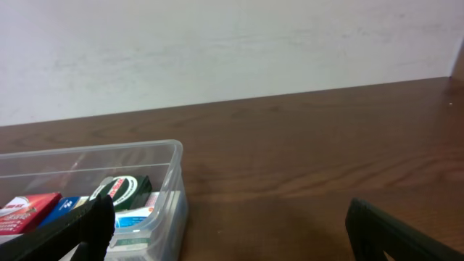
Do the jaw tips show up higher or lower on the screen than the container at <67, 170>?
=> In the image, the jaw tips appear lower than the container at <67, 170>.
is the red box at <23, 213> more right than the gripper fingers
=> No
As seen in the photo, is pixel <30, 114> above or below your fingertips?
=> Pixel <30, 114> appears above the fingertips in the photo.
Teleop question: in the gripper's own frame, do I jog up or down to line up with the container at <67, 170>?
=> The gripper should go down.
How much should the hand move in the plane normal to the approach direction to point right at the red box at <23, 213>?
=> Move 25.8 cm to the left and 14.5 cm down.
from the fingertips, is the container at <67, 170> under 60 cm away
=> Yes
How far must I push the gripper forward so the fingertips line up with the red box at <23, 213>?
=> The red box at <23, 213> is 14.7 cm ahead.
